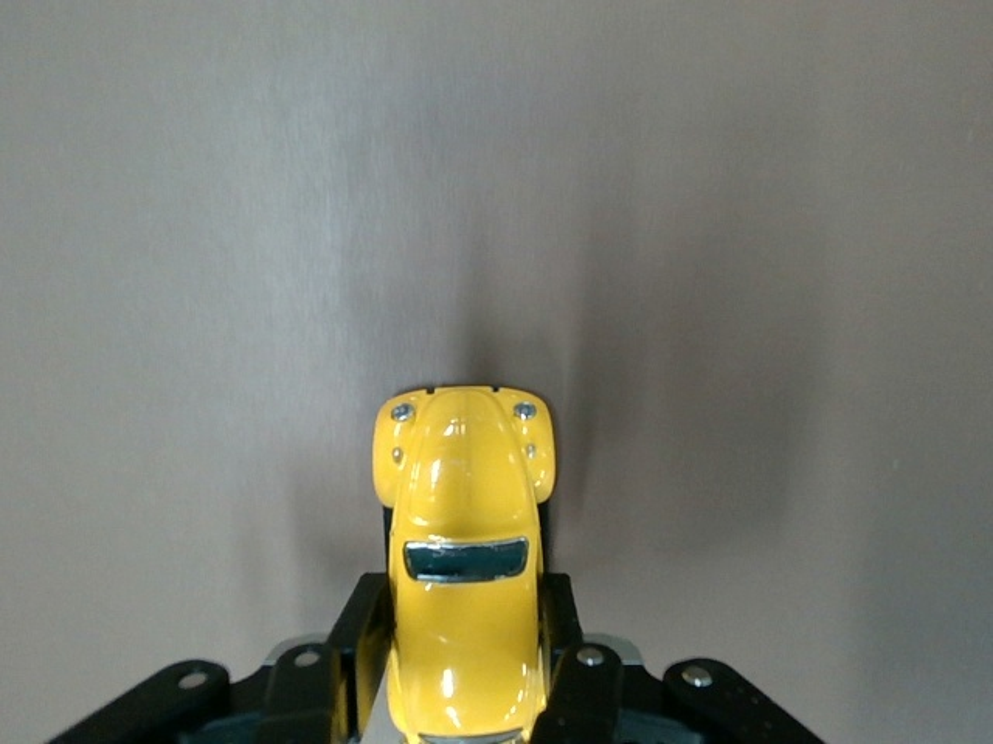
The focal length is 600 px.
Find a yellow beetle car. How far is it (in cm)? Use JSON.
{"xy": [463, 456], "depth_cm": 14.5}
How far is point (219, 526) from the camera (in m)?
0.169
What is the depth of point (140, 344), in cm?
16.1
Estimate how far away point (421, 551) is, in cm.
14.2
